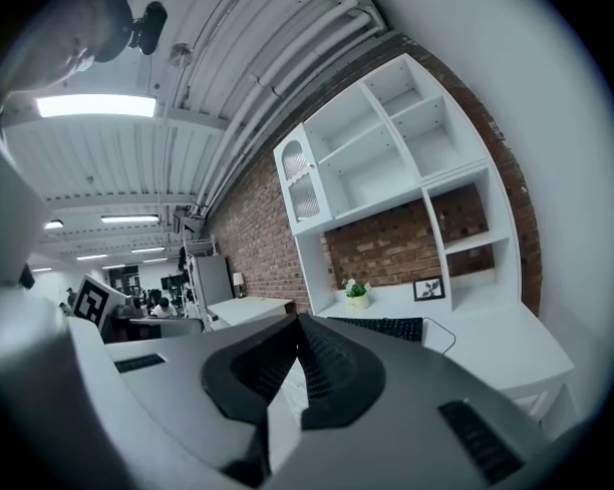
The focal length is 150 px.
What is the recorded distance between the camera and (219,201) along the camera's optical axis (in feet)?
8.441

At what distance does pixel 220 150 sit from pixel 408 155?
1.889m

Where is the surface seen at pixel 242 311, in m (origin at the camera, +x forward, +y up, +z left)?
(1.337, -0.643, 0.621)

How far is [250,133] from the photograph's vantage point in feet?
4.699

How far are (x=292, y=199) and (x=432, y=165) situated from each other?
77.3 centimetres

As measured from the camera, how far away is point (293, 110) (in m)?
1.281

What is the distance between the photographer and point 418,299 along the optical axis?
67.9 centimetres

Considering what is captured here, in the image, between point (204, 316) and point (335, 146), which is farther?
point (204, 316)

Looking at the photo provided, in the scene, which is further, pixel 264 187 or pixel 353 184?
pixel 264 187

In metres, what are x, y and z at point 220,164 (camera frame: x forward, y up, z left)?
(1.856, 1.159, 1.251)

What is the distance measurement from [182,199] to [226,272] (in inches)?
65.42

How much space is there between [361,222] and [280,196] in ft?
2.875

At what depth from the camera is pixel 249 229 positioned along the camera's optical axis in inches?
74.88

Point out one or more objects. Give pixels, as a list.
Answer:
- keyboard (388,329)

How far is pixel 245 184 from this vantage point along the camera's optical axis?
6.319 ft

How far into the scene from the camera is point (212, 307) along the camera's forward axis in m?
1.750

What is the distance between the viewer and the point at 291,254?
1.418 meters

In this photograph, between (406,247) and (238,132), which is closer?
(406,247)
